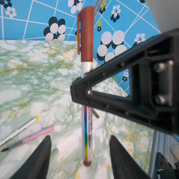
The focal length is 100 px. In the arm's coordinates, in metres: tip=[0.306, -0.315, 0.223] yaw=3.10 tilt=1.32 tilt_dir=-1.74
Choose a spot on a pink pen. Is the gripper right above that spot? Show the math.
Pink pen: at (35, 135)
Where the gripper would land: (35, 174)
Gap right in the image ~ -0.023 m
Gap up in the image ~ 0.070 m
Image right, in the arm's axes = (cos(yaw), sin(yaw)) = (cos(3.10), sin(3.10)) = (-0.999, 0.042)
Image up, in the arm's axes = (-sin(yaw), cos(yaw)) = (-0.042, -0.999)
Move = gap right * image right + gap up * image up = -0.023 * (-0.999, 0.042) + 0.070 * (-0.042, -0.999) = (0.020, -0.071) m
New position = tip + move = (0.306, -0.315) + (0.020, -0.071) = (0.326, -0.386) m
Distance to move = sqrt(0.020**2 + (-0.071)**2) = 0.074 m
Lined up (within 0.02 m)? 0.074 >= 0.02, so no
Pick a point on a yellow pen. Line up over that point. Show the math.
Yellow pen: at (16, 131)
Where the gripper would land: (35, 174)
Gap right in the image ~ -0.067 m
Gap up in the image ~ 0.067 m
Image right, in the arm's axes = (cos(yaw), sin(yaw)) = (cos(3.10), sin(3.10)) = (-0.999, 0.042)
Image up, in the arm's axes = (-sin(yaw), cos(yaw)) = (-0.042, -0.999)
Move = gap right * image right + gap up * image up = -0.067 * (-0.999, 0.042) + 0.067 * (-0.042, -0.999) = (0.064, -0.070) m
New position = tip + move = (0.306, -0.315) + (0.064, -0.070) = (0.370, -0.385) m
Distance to move = sqrt(0.064**2 + (-0.070)**2) = 0.095 m
Already lined up (within 0.02 m)? 0.095 >= 0.02, so no
